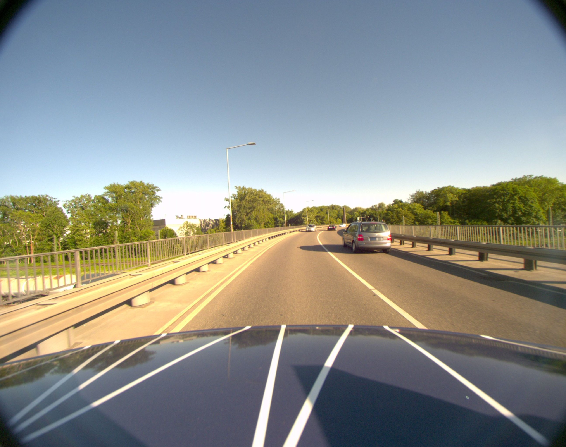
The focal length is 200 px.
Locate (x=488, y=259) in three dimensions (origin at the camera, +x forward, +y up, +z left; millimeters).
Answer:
(7319, -1253, -7540)

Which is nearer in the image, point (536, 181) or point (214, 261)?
point (214, 261)

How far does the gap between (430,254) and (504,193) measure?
327 ft

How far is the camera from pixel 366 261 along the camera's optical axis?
8.43m

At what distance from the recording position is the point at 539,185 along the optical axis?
76829mm

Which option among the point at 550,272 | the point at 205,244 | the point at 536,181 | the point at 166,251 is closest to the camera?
the point at 550,272

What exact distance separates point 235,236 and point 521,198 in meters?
108

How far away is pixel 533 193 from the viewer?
73243 millimetres

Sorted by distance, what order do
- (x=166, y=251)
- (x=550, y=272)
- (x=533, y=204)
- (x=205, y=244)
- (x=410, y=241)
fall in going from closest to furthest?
(x=550, y=272) < (x=166, y=251) < (x=410, y=241) < (x=205, y=244) < (x=533, y=204)

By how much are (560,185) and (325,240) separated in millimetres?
115684

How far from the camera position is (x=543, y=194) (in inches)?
3071

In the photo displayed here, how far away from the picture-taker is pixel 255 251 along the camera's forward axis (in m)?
12.1

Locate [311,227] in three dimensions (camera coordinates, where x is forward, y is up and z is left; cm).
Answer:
(3885, -36, -536)

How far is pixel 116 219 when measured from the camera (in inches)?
3145

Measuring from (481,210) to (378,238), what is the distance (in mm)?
103054

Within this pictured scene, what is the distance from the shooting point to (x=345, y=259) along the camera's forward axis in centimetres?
891

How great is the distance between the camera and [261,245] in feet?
49.0

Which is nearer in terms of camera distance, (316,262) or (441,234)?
(316,262)

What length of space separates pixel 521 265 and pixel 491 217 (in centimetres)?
9900

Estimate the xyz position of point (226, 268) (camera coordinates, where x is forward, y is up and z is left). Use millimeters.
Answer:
(7496, -1609, 2175)

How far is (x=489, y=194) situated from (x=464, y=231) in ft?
315

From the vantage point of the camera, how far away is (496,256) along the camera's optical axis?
594 cm

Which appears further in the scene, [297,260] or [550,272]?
[297,260]
